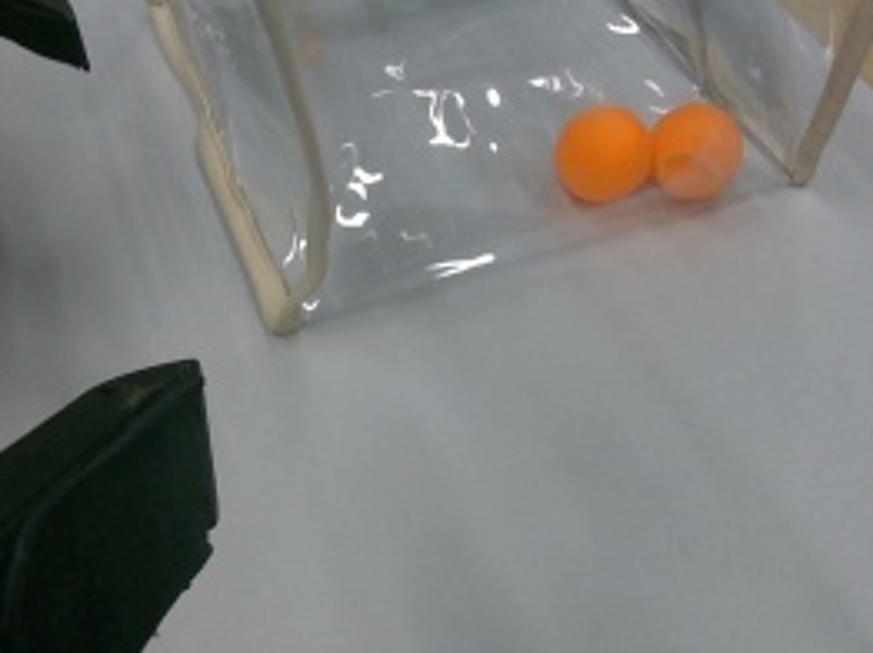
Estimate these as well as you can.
| object width the orange ball at (604,141) | 3.6 cm |
